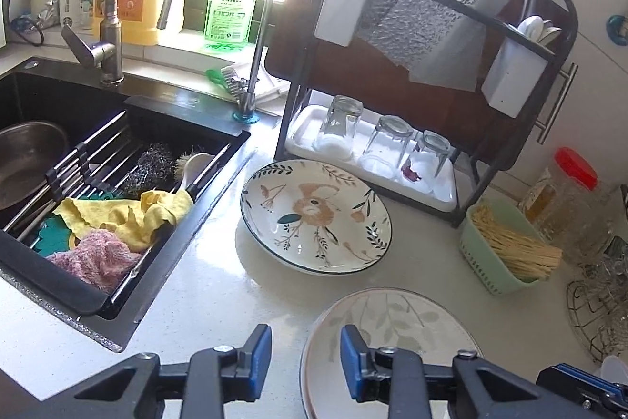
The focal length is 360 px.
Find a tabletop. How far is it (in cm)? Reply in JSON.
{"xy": [212, 294], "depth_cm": 35.2}
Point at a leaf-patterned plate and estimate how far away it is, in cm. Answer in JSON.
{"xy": [396, 320], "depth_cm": 35.5}
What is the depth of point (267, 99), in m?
0.579
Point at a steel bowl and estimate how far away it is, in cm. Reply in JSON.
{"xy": [10, 172], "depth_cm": 59.3}
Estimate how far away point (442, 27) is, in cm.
32.4
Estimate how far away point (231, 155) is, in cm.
50.7
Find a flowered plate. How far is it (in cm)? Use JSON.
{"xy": [315, 215], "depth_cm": 44.4}
